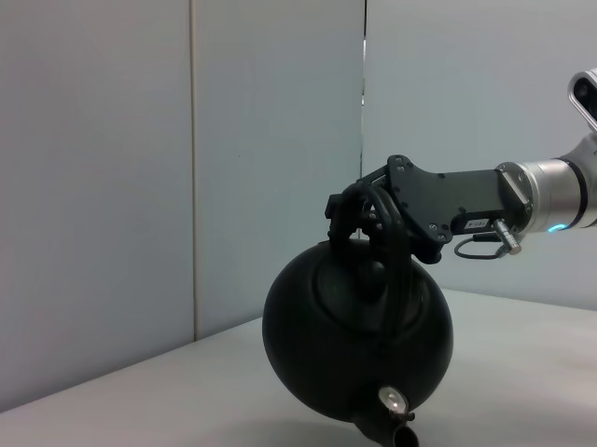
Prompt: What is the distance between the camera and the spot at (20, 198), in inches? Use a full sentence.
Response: In this image, the depth of the spot at (20, 198) is roughly 18.4 in.

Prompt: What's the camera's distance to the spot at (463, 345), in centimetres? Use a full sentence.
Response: From the lens, the spot at (463, 345) is about 63.5 cm away.

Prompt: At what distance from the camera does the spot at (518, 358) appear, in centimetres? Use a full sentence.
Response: The camera is separated from the spot at (518, 358) by 59.4 cm.

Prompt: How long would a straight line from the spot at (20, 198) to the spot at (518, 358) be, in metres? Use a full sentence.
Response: The spot at (518, 358) lies at a distance from the spot at (20, 198) of about 0.499 m.

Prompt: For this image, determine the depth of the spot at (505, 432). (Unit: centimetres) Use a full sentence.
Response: In camera coordinates, the spot at (505, 432) has a depth of 43.5 cm.

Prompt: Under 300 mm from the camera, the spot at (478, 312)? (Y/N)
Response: N

